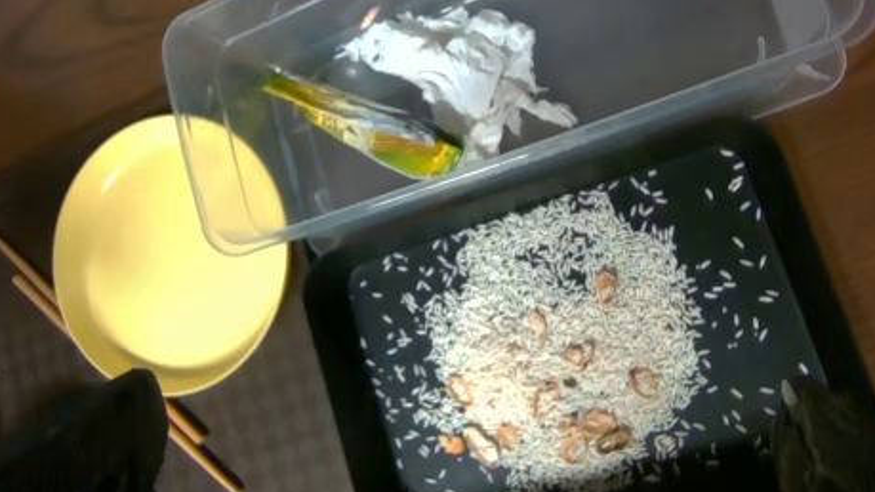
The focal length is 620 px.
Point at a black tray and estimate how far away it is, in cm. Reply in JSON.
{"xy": [793, 300], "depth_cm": 32.8}
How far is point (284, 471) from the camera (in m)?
0.397
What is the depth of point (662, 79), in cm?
35.5
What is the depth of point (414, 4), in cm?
38.3
